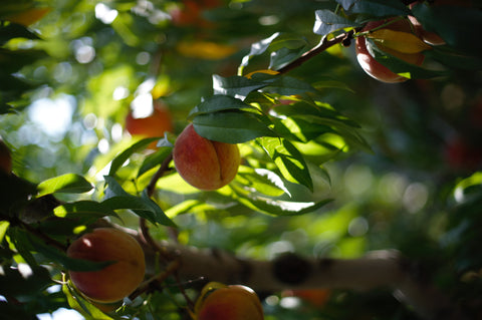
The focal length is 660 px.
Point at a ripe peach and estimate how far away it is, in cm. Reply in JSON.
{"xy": [112, 273], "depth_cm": 59.1}
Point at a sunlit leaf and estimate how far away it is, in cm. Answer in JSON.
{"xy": [276, 204], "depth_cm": 65.2}
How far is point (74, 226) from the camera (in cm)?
61.4
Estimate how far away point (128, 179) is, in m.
0.692
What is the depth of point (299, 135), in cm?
63.3
